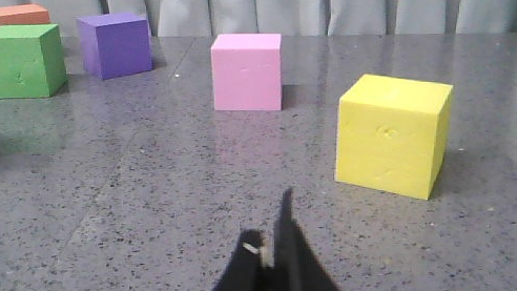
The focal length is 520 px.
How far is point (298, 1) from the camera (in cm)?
76.0
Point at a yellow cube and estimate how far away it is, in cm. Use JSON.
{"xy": [393, 119], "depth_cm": 32.0}
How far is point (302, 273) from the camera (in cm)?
9.1
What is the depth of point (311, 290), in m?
0.086
